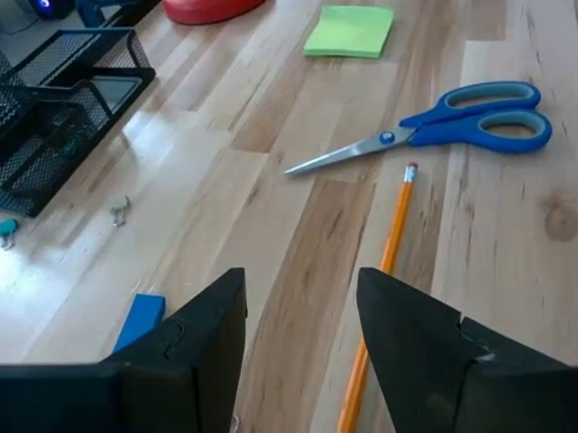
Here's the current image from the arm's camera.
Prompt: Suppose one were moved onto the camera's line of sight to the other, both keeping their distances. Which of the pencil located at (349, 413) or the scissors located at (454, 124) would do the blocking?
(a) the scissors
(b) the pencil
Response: b

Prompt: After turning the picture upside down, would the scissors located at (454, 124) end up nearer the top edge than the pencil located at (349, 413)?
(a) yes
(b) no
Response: b

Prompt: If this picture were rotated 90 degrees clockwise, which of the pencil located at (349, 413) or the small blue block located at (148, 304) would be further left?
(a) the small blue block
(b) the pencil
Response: b

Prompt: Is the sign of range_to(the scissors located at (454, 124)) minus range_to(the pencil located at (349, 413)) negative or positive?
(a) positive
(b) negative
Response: a

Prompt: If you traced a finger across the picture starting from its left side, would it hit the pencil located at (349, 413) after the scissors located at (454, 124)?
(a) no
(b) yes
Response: a

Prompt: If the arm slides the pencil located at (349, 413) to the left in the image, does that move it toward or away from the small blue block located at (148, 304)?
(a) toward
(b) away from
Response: a

